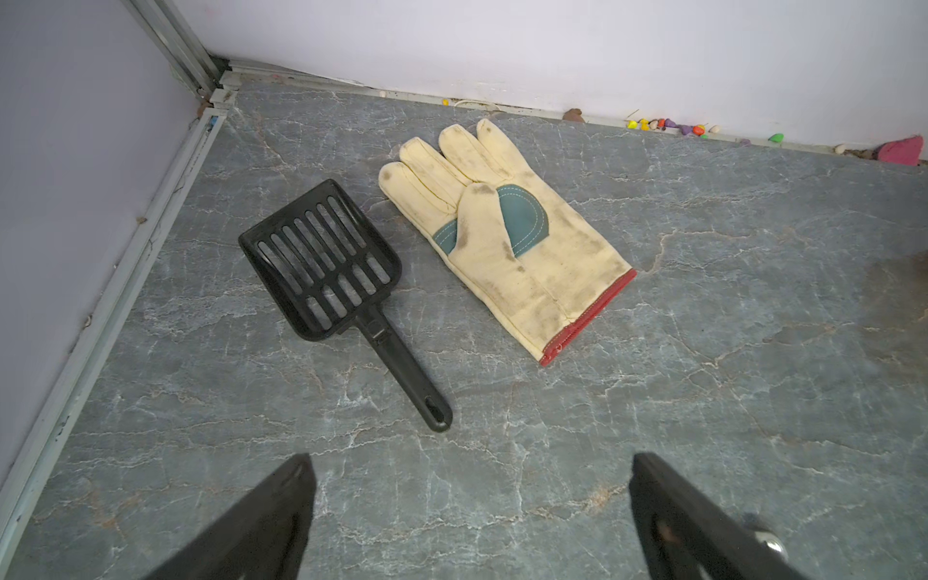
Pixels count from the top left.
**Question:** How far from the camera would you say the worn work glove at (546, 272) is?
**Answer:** 12.1 inches

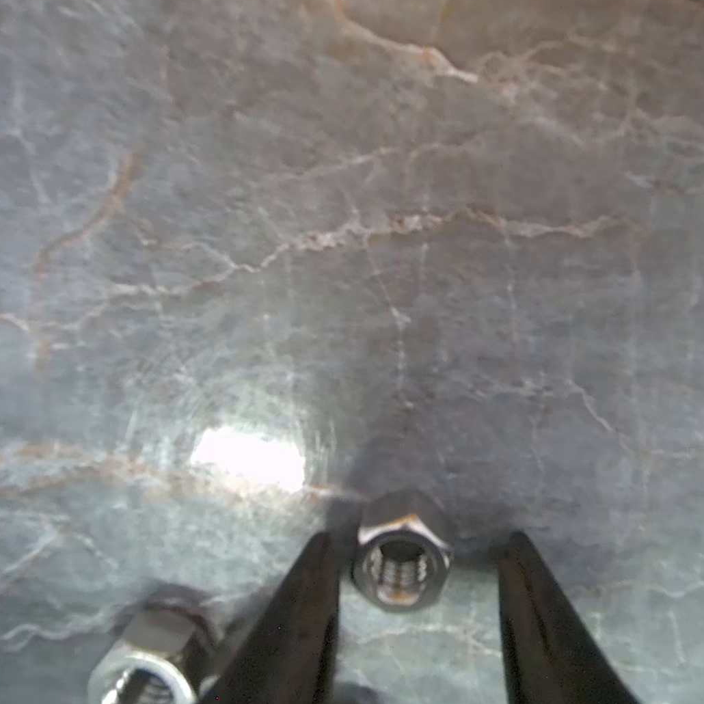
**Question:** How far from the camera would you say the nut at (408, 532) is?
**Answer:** 3.5 inches

